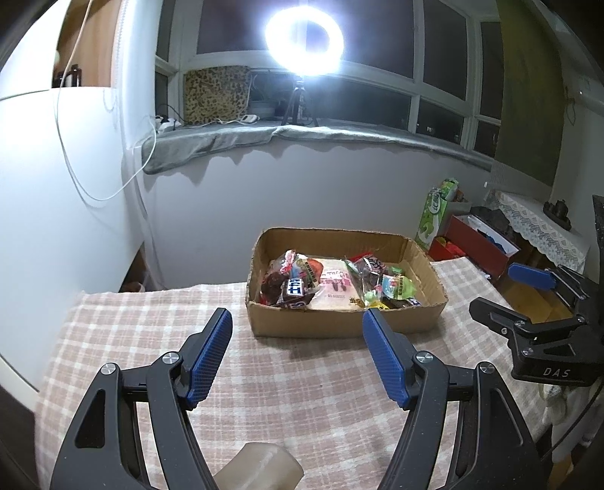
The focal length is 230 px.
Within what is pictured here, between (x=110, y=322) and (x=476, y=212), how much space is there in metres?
1.312

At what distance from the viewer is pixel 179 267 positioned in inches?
30.25

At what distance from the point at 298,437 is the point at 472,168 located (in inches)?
46.94

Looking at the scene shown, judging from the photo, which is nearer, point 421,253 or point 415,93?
point 421,253

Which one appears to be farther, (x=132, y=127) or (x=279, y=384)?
(x=132, y=127)

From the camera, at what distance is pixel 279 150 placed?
0.639 m

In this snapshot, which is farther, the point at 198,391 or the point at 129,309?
the point at 129,309

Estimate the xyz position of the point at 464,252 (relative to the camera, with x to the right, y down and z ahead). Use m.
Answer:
(0.658, 0.005, 0.750)

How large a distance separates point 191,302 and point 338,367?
224 millimetres

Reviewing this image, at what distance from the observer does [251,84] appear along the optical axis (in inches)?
40.04

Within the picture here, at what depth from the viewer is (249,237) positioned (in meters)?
0.769

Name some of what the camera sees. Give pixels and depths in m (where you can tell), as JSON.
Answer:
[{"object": "pale bread pack", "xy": [334, 287], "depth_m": 0.308}, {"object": "ring light", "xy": [304, 35]}, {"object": "shallow cardboard box", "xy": [339, 324], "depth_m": 0.255}]

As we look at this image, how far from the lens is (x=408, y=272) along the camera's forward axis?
0.370 m

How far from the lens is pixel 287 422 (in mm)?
188

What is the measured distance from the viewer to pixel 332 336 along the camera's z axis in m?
0.276

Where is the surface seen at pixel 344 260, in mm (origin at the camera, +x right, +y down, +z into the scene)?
(74, 15, 359)

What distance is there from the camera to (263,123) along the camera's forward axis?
0.820m

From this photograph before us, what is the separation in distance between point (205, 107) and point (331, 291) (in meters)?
1.213
